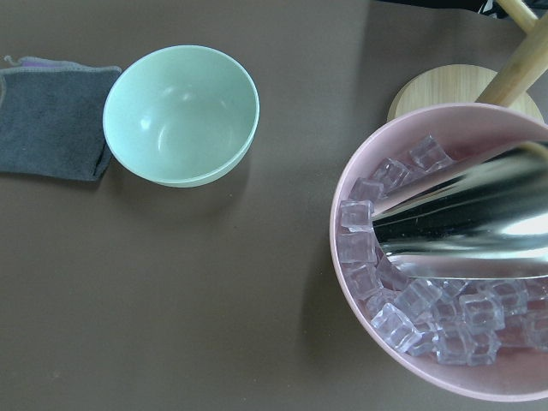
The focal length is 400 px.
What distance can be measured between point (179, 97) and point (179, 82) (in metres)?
0.01

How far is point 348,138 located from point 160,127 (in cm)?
18.3

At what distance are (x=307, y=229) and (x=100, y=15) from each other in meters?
0.34

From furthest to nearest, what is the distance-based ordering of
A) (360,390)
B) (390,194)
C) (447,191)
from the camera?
(360,390)
(390,194)
(447,191)

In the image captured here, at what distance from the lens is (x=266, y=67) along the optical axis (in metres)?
0.42

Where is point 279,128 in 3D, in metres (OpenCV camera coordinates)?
(0.004, -0.076, 0.394)

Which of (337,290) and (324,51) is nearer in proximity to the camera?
(337,290)

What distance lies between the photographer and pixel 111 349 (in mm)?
334

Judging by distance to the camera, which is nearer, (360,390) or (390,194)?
(390,194)

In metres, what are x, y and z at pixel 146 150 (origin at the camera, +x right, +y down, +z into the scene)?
(-0.118, -0.050, 0.363)

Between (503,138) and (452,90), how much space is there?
10.8cm

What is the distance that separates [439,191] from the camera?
27.7 centimetres

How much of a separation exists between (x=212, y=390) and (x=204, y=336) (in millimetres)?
42

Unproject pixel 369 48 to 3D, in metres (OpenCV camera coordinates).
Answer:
(0.100, -0.166, 0.421)

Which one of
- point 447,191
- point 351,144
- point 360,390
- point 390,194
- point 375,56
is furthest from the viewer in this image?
point 375,56

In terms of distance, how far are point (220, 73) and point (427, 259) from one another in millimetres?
240

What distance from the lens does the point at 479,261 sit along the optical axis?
0.26 meters

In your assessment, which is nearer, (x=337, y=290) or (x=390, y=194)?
(x=390, y=194)

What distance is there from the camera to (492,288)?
283 mm

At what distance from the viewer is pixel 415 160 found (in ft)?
1.03

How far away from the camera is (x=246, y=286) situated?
0.35m

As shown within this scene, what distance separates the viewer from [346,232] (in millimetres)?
287

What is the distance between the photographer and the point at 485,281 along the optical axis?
28.4 centimetres
